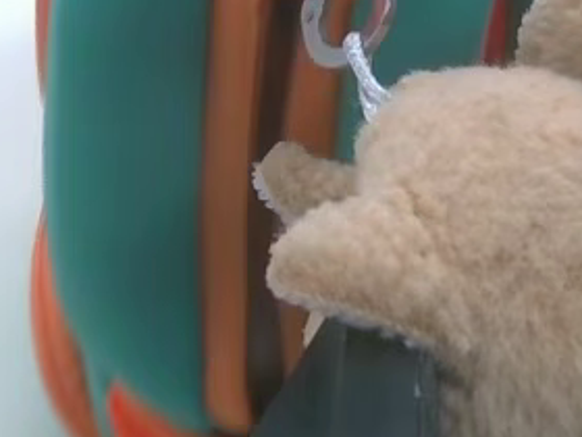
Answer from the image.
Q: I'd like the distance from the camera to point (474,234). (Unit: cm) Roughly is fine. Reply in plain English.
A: Close to 7 centimetres.
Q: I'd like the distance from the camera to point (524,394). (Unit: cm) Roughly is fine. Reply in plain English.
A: Close to 6 centimetres.
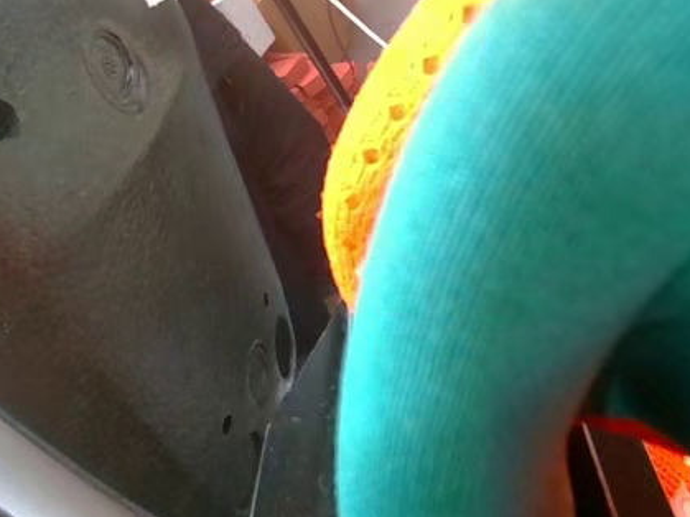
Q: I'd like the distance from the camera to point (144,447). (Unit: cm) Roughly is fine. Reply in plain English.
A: Close to 19 centimetres.
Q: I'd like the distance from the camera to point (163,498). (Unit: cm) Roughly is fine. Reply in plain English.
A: Close to 20 centimetres.
